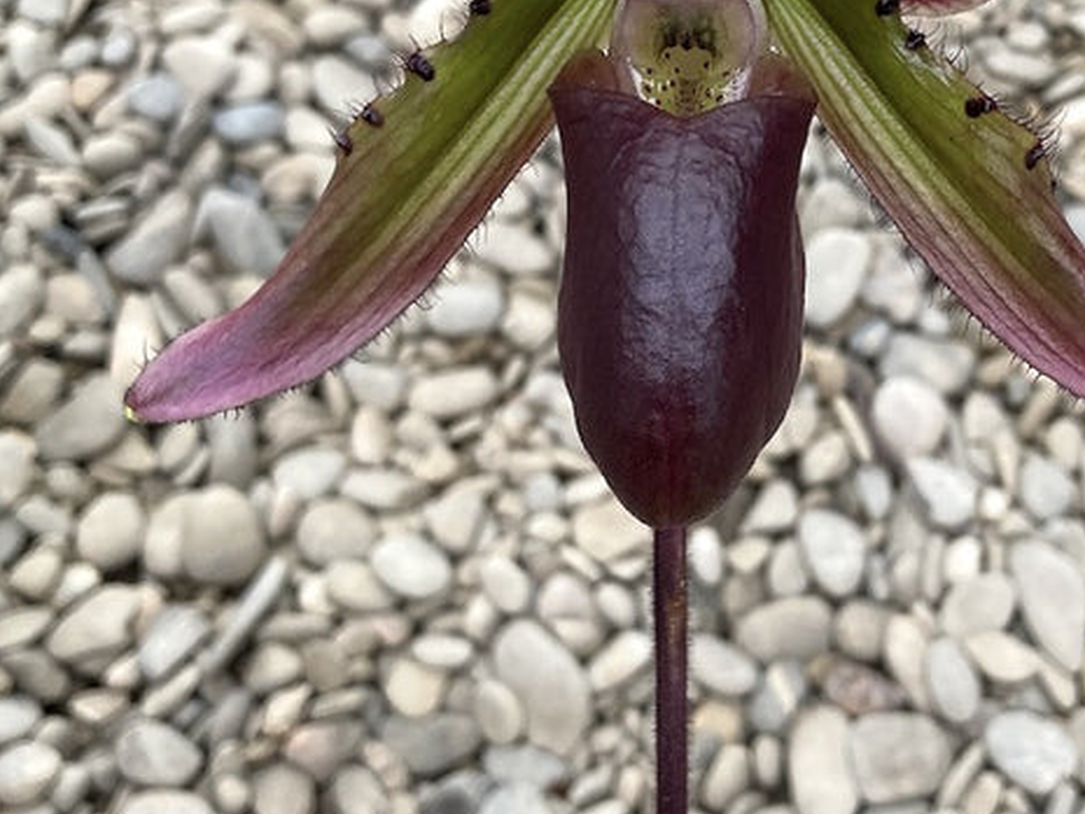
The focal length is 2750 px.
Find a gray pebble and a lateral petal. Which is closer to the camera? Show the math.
Gray pebble: pixel (544, 684), depth ≈ 32.8 cm
Lateral petal: pixel (981, 199), depth ≈ 23.5 cm
Depths: 23.5 < 32.8
Answer: lateral petal
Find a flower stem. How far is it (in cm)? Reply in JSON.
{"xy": [668, 745], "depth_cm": 23.4}
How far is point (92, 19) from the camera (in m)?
0.385
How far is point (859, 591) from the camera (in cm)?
33.9
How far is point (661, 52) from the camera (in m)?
0.241
